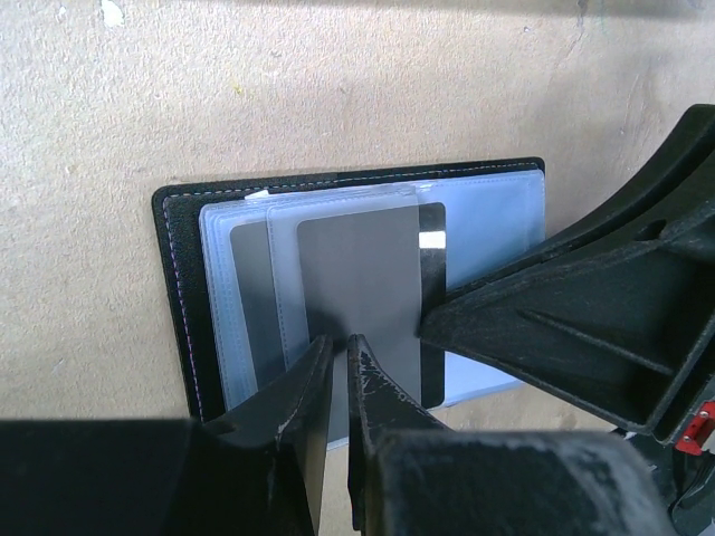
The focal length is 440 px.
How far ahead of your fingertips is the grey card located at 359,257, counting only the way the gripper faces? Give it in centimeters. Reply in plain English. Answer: Around 2.5 cm forward.
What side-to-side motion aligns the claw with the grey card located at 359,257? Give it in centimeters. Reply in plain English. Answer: 0.7 cm to the right to line up with the grey card located at 359,257.
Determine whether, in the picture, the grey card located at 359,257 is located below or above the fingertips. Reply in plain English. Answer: The grey card located at 359,257 appears above the fingertips in the picture.
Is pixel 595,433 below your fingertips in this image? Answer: Yes.
